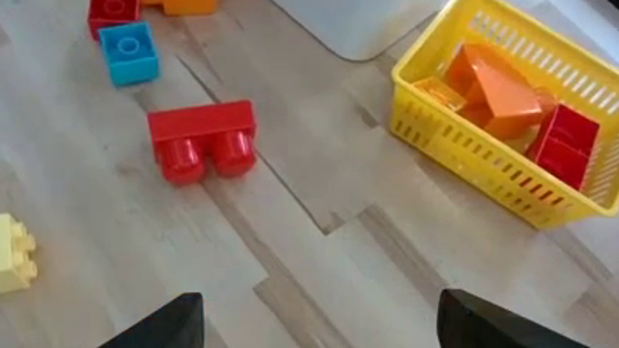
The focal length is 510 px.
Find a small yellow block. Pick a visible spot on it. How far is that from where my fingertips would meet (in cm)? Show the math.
Where the fingertips would meet: pixel (334, 320), depth ~ 10.9 cm
Small yellow block: pixel (0, 242), depth ~ 25.5 cm
Forward = object depth - fingertip depth = 25.5 - 10.9 = 14.6 cm
Right of the fingertips ~ -15.4 cm
Down from the fingertips ~ -1.4 cm
Total distance = sqrt(forward**2 + right**2 + down**2) = sqrt(14.6**2 + (-15.4)**2 + (-1.4)**2) = 21.3 cm
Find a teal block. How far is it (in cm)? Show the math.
Position in the image: (127, 50)
Edges: (124, 26), (135, 82)
Size in pixels = sqrt((135 - 124)**2 + (82 - 26)**2) = 57 px
Actual size ~ 3.8 cm
Depth = focal length * actual size / size in pixels = 510 * 3.8 / 57 = 34.0 cm
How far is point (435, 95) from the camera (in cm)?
34.8
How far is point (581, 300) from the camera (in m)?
0.322
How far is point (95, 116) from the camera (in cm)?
32.8
